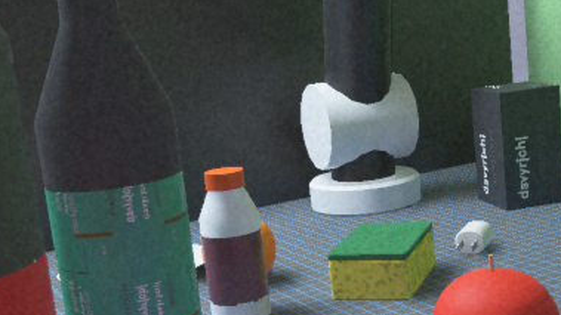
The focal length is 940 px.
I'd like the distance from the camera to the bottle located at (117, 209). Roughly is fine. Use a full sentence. As far as I can tell, the bottle located at (117, 209) is 50 centimetres from the camera.
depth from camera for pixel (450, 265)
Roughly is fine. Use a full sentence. The picture puts pixel (450, 265) at a depth of 81 centimetres.
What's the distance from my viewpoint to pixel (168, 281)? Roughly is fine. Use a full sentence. The z-distance from the camera to pixel (168, 281) is 51 centimetres.
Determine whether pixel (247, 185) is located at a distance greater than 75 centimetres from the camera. Yes
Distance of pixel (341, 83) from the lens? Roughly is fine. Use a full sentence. From the viewpoint of this photo, pixel (341, 83) is 103 centimetres away.
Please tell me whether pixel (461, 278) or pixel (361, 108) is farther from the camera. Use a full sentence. Of pixel (461, 278) and pixel (361, 108), the more distant from the viewpoint is pixel (361, 108).
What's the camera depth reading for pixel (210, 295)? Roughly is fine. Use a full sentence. As far as I can tell, pixel (210, 295) is 73 centimetres from the camera.
